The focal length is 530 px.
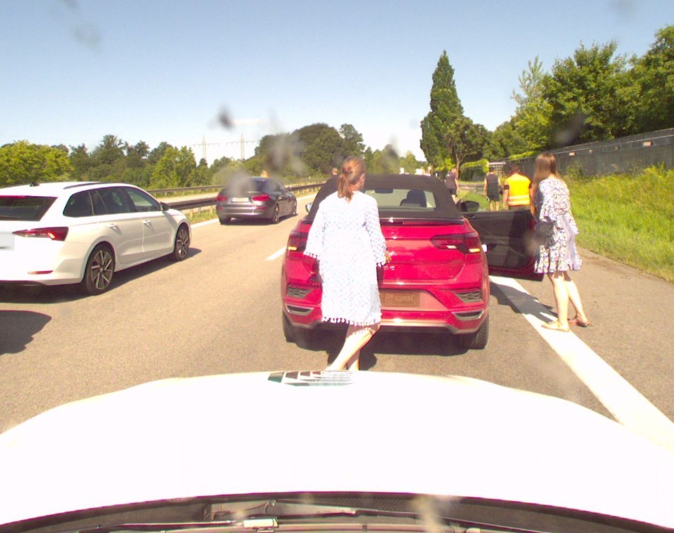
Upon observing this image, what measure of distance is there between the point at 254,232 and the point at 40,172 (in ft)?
111

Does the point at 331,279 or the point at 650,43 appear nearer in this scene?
the point at 331,279

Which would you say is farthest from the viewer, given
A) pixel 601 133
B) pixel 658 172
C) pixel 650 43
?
pixel 601 133

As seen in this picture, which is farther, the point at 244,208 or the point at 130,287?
the point at 244,208

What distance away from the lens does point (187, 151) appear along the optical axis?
228ft

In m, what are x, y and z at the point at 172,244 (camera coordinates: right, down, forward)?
(-2.88, -0.39, 9.03)

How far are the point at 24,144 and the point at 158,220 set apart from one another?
128ft

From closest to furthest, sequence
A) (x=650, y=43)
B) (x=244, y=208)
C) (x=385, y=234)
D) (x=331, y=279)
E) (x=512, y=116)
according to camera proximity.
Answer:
(x=331, y=279), (x=385, y=234), (x=244, y=208), (x=650, y=43), (x=512, y=116)

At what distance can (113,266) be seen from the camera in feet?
23.4

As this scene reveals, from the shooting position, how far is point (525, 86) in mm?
38238

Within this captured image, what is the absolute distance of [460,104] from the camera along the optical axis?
59.2 m

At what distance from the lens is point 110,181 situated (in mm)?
7401

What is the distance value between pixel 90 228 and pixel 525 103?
3804 cm

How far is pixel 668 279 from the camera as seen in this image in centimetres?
781

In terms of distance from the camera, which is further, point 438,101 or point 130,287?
point 438,101

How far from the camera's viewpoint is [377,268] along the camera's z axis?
4.23 metres

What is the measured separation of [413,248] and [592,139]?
25599mm

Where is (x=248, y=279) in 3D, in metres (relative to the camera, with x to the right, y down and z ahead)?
(-1.33, 0.17, 7.79)

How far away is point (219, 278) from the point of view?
7.81 meters

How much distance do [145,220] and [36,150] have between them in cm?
4072

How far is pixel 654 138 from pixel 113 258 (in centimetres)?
1750

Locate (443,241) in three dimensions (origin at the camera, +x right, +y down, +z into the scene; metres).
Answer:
(0.82, -0.22, 4.23)

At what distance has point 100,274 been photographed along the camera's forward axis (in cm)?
693
